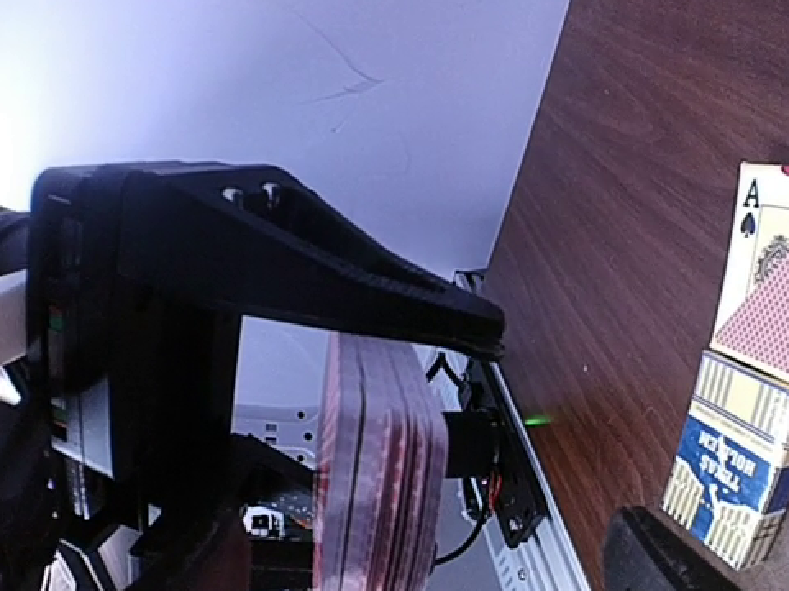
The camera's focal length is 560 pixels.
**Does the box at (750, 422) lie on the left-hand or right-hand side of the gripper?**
right

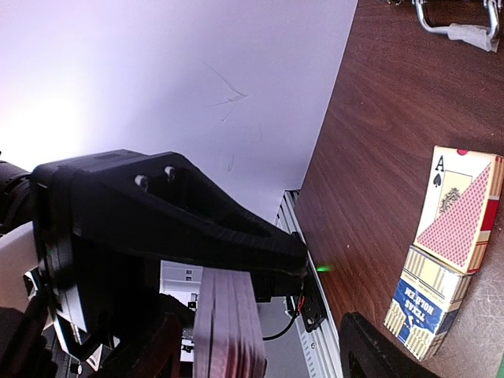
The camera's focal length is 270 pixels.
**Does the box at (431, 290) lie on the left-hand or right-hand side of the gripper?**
right

